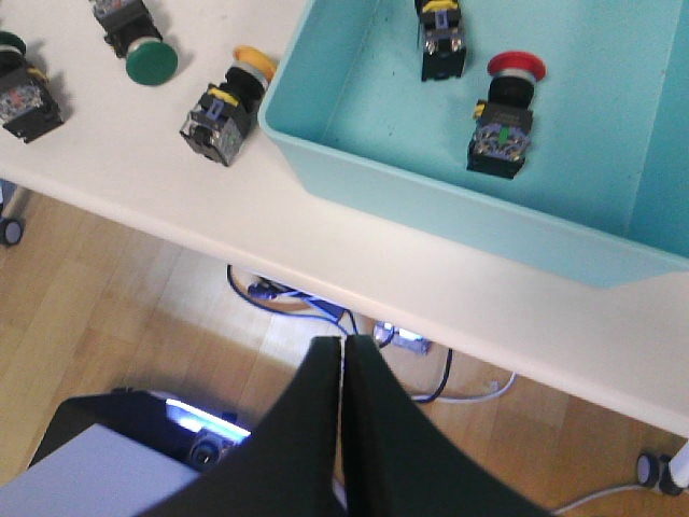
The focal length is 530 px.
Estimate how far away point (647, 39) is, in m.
0.397
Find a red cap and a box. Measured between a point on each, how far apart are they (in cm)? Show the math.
Red cap: pixel (520, 59), depth ≈ 35.4 cm
Box: pixel (371, 137), depth ≈ 38.5 cm
Offset across the image ≈ 10.6 cm
Depth offset = 38.5 - 35.4 = 3.1 cm
Distance = √(offset across the image² + depth offset²) = √(10.6² + 3.1²) = 11.0 cm
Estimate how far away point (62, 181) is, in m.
0.393
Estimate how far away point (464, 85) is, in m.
0.394
